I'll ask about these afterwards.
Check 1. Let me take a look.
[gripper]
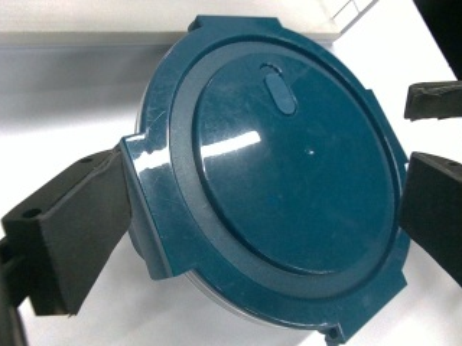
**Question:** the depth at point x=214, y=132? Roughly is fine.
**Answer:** about 12 centimeters

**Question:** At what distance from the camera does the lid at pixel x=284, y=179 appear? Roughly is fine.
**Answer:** about 13 centimeters

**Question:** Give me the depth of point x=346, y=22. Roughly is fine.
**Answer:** about 33 centimeters

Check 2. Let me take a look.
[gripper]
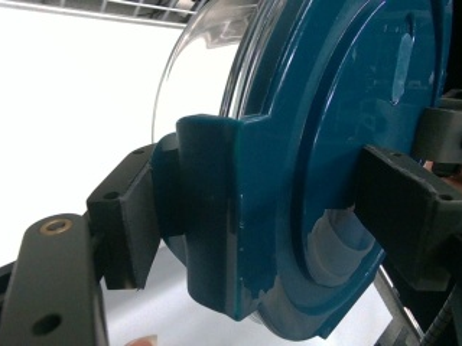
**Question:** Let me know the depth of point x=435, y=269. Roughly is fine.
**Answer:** about 8 centimeters

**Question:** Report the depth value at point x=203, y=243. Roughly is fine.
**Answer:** about 8 centimeters

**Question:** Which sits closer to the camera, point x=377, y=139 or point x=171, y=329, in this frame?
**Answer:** point x=377, y=139

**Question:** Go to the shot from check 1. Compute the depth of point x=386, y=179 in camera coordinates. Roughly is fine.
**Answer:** about 16 centimeters

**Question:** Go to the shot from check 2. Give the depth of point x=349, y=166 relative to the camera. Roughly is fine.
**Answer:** about 10 centimeters

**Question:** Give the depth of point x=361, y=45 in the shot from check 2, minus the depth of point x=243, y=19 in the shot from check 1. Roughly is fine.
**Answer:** -7 centimeters

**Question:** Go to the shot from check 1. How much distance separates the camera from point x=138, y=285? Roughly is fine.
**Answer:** about 16 centimeters

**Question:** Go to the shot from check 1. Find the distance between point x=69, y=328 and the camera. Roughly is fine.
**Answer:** about 14 centimeters

